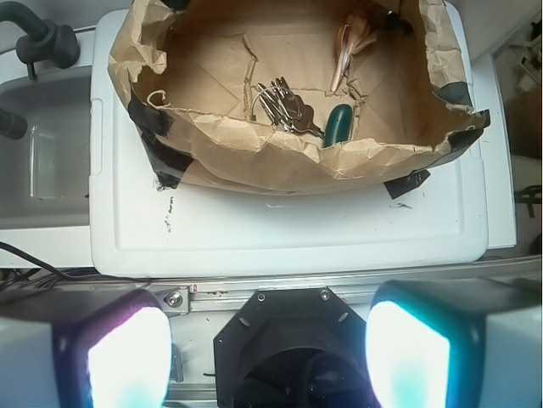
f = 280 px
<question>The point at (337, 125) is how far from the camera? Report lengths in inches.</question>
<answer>10.6 inches</answer>
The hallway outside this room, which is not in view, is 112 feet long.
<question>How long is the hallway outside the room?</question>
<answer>The hallway is 112 feet long.</answer>
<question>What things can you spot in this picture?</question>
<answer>Paper bag, keys, green object, white lid, sink, gripper</answer>
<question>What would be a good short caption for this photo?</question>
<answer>Looking down on a countertop scene</answer>
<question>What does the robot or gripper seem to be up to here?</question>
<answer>It seems to be reaching toward an open container, perhaps to pick something up or put something in.</answer>
